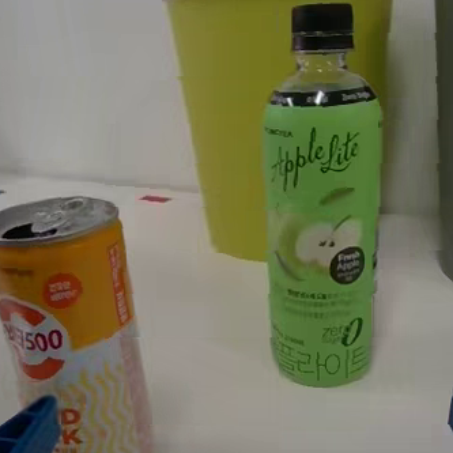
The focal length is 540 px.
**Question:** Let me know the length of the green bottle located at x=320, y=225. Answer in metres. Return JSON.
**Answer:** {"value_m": 0.206}

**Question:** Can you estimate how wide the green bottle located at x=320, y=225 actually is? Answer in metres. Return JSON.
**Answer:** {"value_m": 0.060}

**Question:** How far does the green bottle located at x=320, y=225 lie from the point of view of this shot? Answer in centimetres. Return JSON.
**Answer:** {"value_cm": 27.3}

